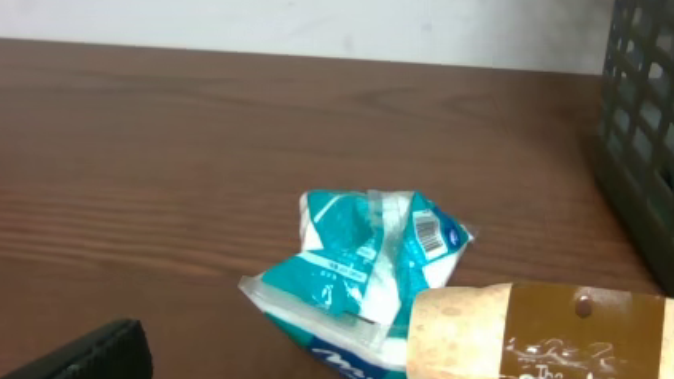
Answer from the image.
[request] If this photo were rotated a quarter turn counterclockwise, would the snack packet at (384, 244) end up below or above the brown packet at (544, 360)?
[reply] below
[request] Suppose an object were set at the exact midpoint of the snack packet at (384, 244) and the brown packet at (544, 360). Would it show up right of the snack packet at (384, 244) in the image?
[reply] yes
